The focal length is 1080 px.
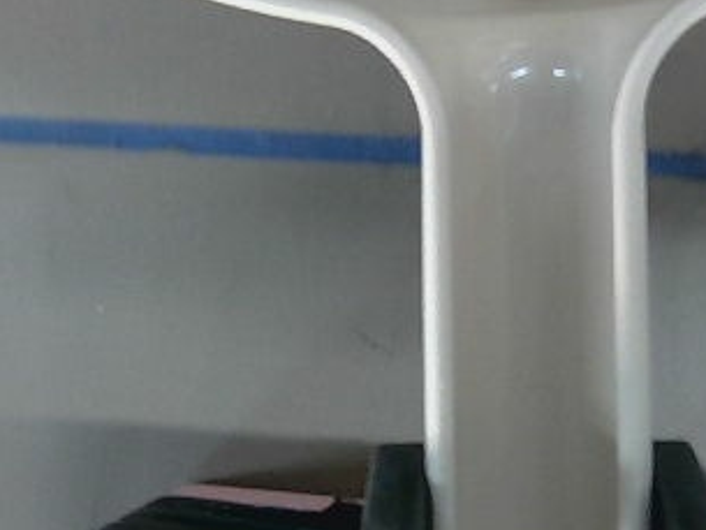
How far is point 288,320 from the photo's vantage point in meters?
0.381

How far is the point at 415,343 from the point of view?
1.218 ft

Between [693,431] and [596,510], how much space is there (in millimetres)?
224

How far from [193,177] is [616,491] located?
0.265 meters

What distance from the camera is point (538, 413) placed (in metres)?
0.148

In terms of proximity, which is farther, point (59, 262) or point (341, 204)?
point (59, 262)

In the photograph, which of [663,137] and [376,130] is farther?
[376,130]

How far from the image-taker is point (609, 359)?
5.70 inches

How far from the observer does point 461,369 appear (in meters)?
0.149

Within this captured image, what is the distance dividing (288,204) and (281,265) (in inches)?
0.83

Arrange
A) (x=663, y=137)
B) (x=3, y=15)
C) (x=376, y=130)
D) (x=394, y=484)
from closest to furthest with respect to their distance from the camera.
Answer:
(x=394, y=484), (x=663, y=137), (x=376, y=130), (x=3, y=15)

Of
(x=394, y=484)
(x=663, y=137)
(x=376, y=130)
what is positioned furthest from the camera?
(x=376, y=130)

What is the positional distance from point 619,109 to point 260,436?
10.42 inches

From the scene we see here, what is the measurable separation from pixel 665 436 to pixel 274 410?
0.136 meters

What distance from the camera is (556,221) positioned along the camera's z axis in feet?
0.492

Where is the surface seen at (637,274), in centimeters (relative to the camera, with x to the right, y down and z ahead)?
(3.9, 0.1, 14.5)

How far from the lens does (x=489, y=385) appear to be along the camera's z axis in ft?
0.490

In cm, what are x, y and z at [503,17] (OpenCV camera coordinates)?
(2.2, -3.6, 15.4)

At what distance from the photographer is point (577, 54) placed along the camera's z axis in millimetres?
150

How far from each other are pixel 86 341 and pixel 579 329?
0.931ft

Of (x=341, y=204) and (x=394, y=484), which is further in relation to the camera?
(x=341, y=204)

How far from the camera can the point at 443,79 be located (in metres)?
0.152

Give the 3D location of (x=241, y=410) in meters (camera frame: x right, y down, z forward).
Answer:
(-0.039, 0.052, 0.389)
